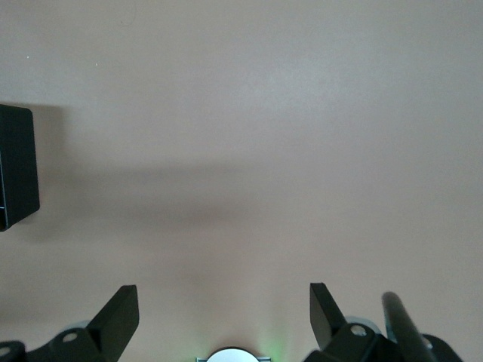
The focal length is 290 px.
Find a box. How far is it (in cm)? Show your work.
Pixel: (17, 167)
Opposite edges: (19, 107), (19, 220)
Span in the image = 220 − 107 = 113 px
Physical span ≈ 22.1 cm
Distance from the camera = focal length × physical span ÷ span in the image = 290 × 22.1 ÷ 113 = 56.7 cm
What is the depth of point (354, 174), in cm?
61.9
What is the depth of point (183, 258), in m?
0.67
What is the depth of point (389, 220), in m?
0.64
